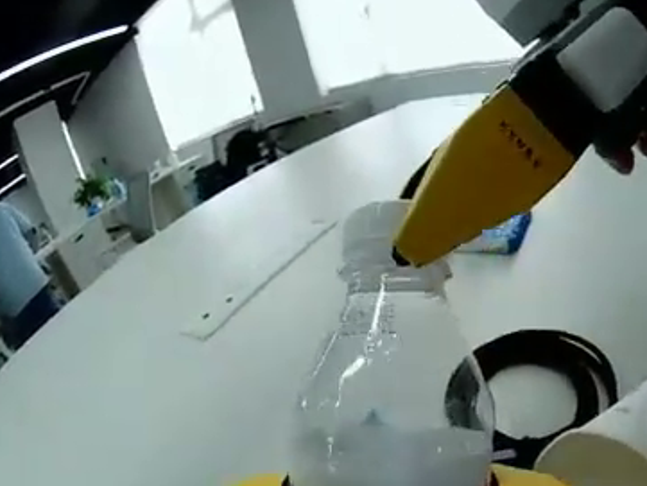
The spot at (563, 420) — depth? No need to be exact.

167 mm.

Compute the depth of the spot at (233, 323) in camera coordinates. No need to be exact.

390 mm.

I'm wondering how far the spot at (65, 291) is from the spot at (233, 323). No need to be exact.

3143 mm.

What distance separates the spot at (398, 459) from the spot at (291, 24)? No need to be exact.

3177 mm.

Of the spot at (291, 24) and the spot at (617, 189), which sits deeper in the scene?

The spot at (291, 24).

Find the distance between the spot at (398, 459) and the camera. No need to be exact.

72 mm.

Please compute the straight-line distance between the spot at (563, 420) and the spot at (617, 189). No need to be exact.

397 mm.

